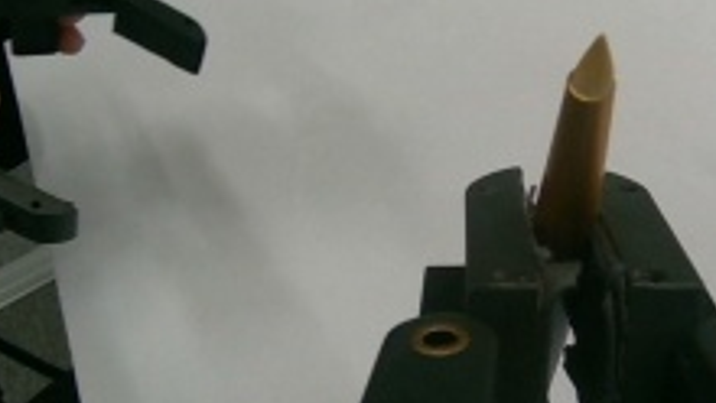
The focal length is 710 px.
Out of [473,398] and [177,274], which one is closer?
[473,398]

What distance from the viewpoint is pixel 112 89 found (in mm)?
459

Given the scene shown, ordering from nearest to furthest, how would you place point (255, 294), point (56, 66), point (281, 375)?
point (281, 375), point (255, 294), point (56, 66)

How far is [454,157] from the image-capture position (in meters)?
0.339

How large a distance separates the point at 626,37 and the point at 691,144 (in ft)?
0.279

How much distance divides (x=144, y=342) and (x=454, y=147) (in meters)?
0.163

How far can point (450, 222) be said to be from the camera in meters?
0.313

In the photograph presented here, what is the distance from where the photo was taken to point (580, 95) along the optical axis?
81mm

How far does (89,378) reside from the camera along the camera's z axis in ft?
1.054

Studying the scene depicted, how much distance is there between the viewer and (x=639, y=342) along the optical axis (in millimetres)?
74

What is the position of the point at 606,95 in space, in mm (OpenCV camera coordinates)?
(30, -13, 81)

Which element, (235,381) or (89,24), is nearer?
(235,381)

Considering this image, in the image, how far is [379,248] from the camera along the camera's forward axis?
0.317 metres

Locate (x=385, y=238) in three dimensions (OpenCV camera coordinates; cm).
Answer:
(1.3, 1.7, 31.9)

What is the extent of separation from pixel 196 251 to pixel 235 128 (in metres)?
0.083

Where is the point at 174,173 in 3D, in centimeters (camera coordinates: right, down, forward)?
(-9.3, -1.5, 39.2)

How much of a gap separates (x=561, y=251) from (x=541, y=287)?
18 mm

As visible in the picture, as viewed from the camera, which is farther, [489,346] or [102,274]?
[102,274]

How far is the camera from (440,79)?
37.9 centimetres

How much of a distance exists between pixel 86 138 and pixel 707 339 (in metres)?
0.416

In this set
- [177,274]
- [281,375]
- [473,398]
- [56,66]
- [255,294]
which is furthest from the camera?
[56,66]

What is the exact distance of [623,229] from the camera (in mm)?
85

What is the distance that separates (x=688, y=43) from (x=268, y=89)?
0.231 meters
